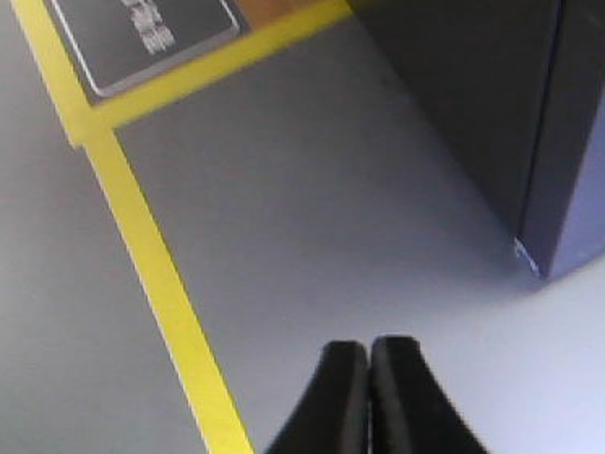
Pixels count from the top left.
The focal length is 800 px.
> Compute the depth of point [25, 156] in camera coordinates. Answer in feet. Format: JSON
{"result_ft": 4.5}
> How far does point [41, 268] lie from the point of view of this shot, in feet? Format: JSON
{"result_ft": 4.2}
> What is the distance between the camera and point [326, 169], in feet? Format: JSON
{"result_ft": 4.1}
> Let me know the depth of point [283, 255]. Answer in feet. Format: JSON
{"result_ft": 4.0}
> I'm wondering how far point [394, 38] is from point [289, 96]. Answer in feet. Format: JSON
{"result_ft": 0.7}
> distance from camera to point [263, 289], in feet? Format: JSON
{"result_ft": 3.9}
